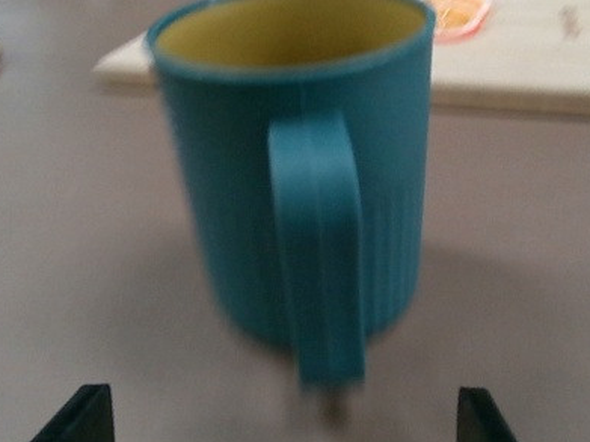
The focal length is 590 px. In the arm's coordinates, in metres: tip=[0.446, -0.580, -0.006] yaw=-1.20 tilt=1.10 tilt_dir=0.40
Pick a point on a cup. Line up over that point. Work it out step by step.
Cup: pixel (296, 165)
Where the gripper would land: (286, 428)
Error right in the picture ~ 0.011 m
Error up in the picture ~ 0.005 m
Picture right, in the arm's axes = (cos(yaw), sin(yaw)) = (cos(-1.20), sin(-1.20)) = (0.362, -0.932)
Picture up, in the arm's axes = (-sin(yaw), cos(yaw)) = (0.932, 0.362)
Move = error right * picture right + error up * picture up = 0.011 * (0.362, -0.932) + 0.005 * (0.932, 0.362) = (0.009, -0.008) m
Goal = tip + move = (0.446, -0.580) + (0.009, -0.008) = (0.455, -0.588) m
Distance to move = sqrt(0.009**2 + (-0.008)**2) = 0.012 m
Lined up to begin with (within 0.02 m)? 0.012 < 0.02, so yes
